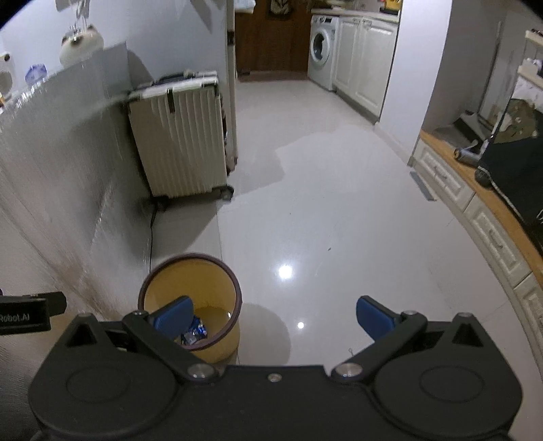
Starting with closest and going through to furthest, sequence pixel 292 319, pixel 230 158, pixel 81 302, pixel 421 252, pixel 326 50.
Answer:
pixel 81 302
pixel 292 319
pixel 421 252
pixel 230 158
pixel 326 50

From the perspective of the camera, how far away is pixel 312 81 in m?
2.515

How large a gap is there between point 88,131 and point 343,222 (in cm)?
99.3

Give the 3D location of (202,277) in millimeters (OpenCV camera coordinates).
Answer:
(-205, 115, 663)

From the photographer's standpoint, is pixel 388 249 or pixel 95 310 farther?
pixel 388 249

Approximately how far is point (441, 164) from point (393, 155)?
1.278 feet

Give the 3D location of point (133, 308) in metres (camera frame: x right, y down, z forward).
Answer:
(-0.430, 0.219, 0.647)

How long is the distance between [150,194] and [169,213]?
124mm

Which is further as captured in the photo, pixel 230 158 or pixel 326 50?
pixel 326 50

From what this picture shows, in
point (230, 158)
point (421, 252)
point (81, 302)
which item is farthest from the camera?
point (230, 158)

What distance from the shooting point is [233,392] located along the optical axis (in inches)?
1.90

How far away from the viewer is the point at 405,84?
1226mm

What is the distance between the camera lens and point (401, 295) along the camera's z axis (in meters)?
0.840

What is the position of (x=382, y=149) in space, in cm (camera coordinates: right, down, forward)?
(70.8, -58.0, 152.0)

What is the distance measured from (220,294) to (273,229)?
397 millimetres

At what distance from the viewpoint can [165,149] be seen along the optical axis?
86.5cm

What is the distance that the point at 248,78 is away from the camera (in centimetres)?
254.8

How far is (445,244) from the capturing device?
1002mm

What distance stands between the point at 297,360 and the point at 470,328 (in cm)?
71.4

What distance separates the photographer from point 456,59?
0.852 m

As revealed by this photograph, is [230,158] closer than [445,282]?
No

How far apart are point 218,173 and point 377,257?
2.421 feet

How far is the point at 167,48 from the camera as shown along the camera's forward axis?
2.400 ft
